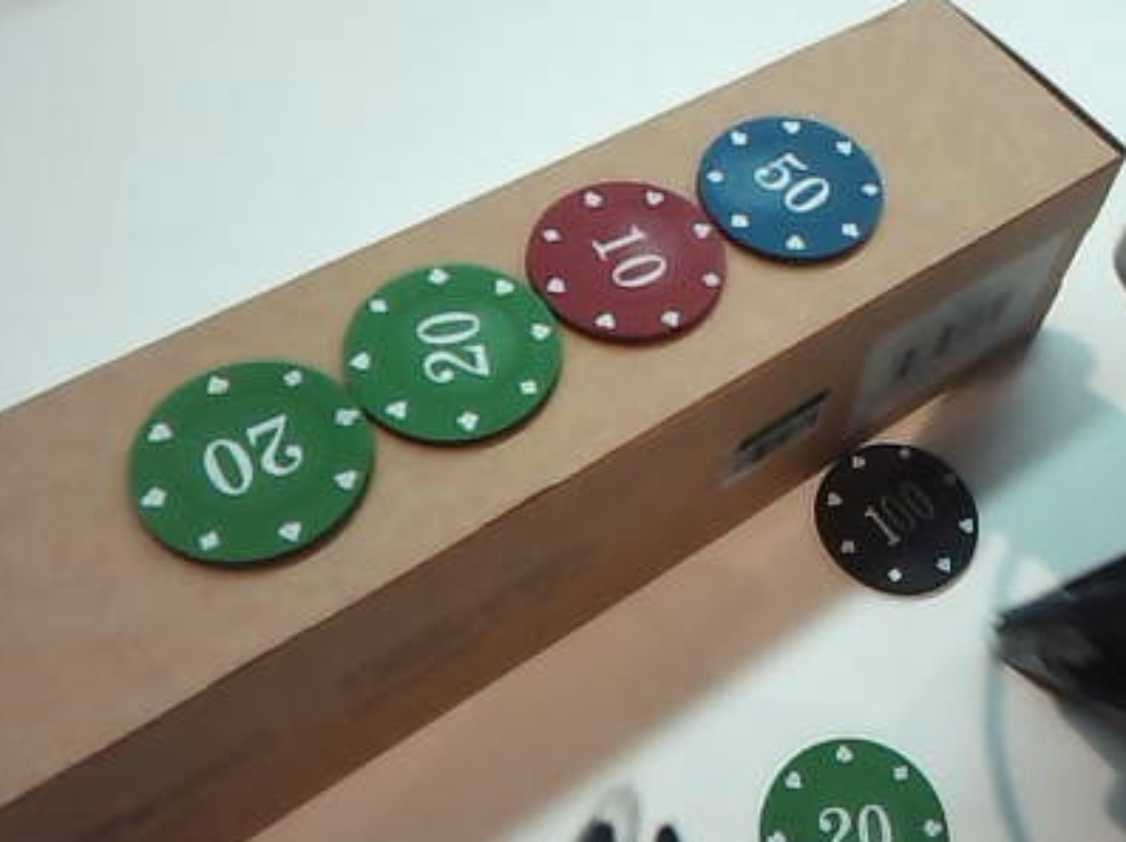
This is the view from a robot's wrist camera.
For a two-finger grasp, how wide is the black chip seen at 894,514? [cm] Roughly is fine. 4cm
